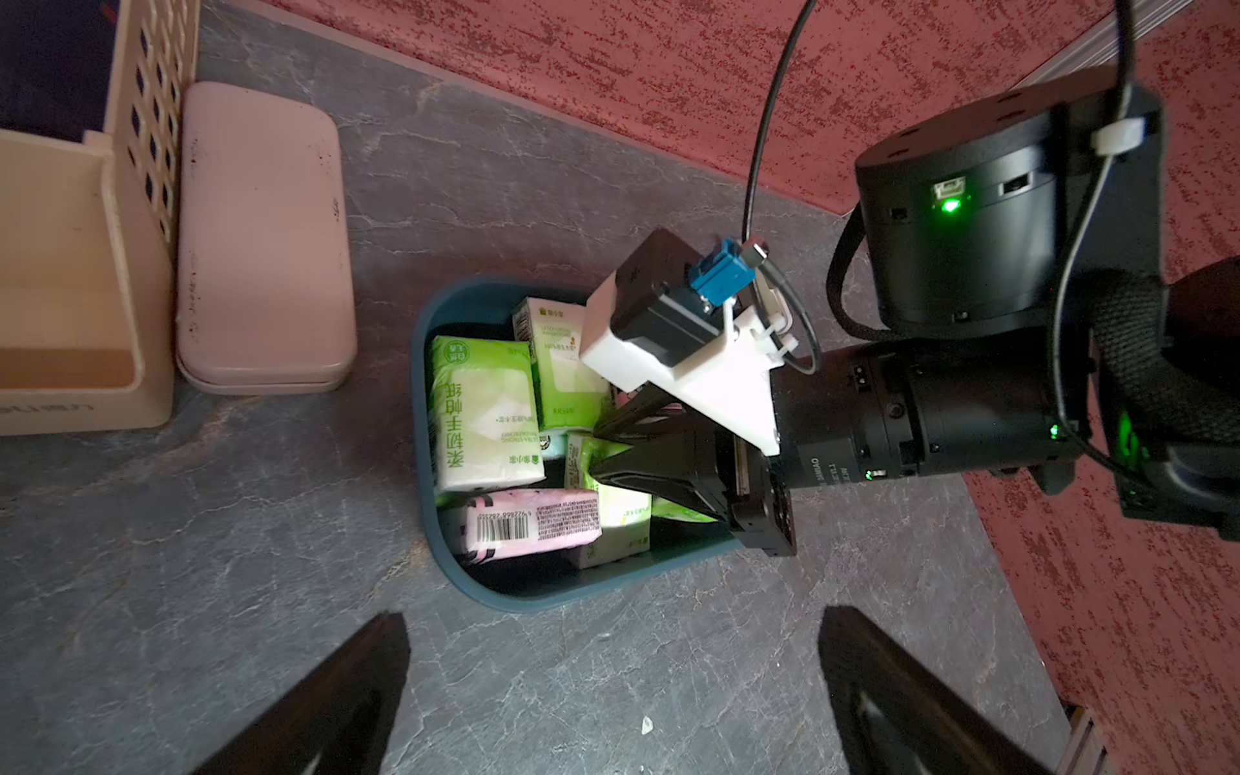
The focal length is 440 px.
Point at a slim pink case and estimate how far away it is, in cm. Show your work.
Position in the image: (262, 234)
Endpoints: (266, 93), (266, 394)
Size in the image = 394 - 93 = 301 px
True size: about 16.5 cm
Distance from the camera = focal length * true size / size in the image = 440 * 16.5 / 301 = 24.1 cm
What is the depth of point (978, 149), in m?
0.123
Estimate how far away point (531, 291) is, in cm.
25.9
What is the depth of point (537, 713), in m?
0.238
